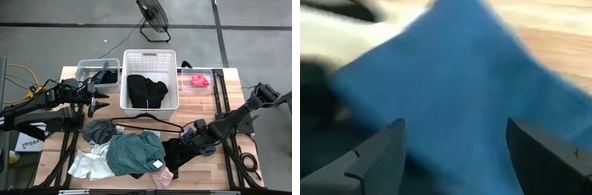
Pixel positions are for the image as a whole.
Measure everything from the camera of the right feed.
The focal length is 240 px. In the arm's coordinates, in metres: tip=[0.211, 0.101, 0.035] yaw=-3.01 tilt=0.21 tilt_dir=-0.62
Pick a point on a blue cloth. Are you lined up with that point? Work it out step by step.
Blue cloth: at (477, 78)
Spot straight below the gripper: (464, 98)
Gap right in the picture ≈ 0.009 m
Gap up in the picture ≈ 0.013 m
Picture right, in the arm's axes = (cos(yaw), sin(yaw)) = (cos(-3.01), sin(-3.01)) = (-0.991, -0.131)
Picture up, in the arm's axes = (-sin(yaw), cos(yaw)) = (0.131, -0.991)
Move = gap right × picture right + gap up × picture up = 0.009 × (-0.991, -0.131) + 0.013 × (0.131, -0.991) = (-0.007, -0.014) m
Target = tip + move = (0.211, 0.101) + (-0.007, -0.014) = (0.204, 0.087) m
Length of the move = √((-0.007)² + (-0.014)²) = 0.016 m
Lined up (within 0.02 m)? 0.016 < 0.02, so yes
